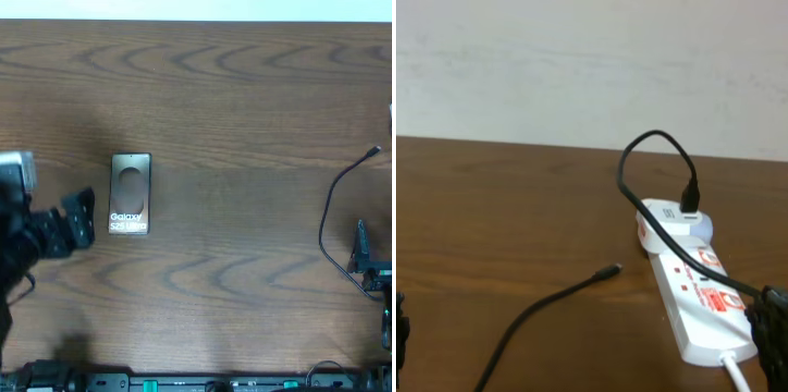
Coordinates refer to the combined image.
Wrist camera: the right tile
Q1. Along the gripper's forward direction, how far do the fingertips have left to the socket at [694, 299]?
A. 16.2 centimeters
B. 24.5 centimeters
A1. A

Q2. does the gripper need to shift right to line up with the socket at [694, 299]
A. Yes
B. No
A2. A

